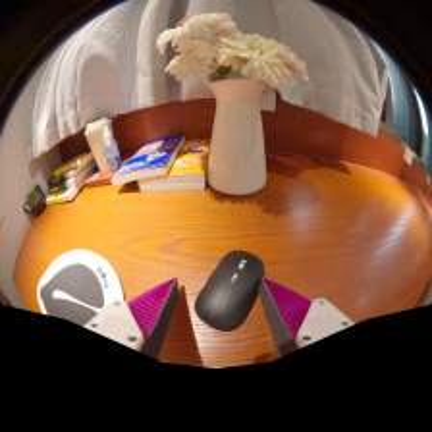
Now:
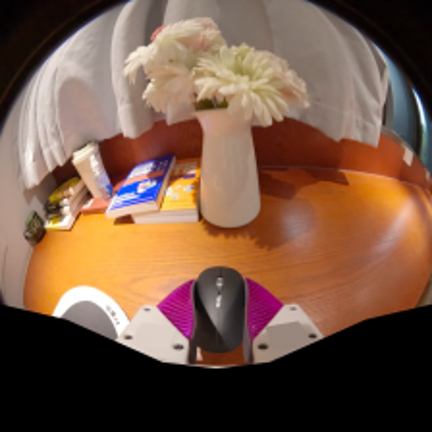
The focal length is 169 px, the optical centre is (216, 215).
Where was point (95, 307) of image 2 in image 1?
[85, 269]
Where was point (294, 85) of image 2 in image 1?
[295, 62]
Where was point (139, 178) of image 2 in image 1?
[149, 151]
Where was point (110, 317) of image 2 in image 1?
[100, 279]
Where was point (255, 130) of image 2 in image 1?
[263, 113]
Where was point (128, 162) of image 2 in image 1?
[137, 141]
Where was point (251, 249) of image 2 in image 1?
[258, 215]
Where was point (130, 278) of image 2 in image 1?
[129, 239]
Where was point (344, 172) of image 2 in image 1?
[346, 164]
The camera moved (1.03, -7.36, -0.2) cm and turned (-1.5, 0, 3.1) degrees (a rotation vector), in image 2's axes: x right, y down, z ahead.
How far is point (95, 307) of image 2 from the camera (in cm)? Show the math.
Match in image 1: (85, 269)
Lens distortion: too large to triangulate
Estimated depth: about 21.4 cm
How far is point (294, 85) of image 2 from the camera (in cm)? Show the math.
Match in image 1: (295, 62)
Lens distortion: too large to triangulate
Estimated depth: about 12.3 cm
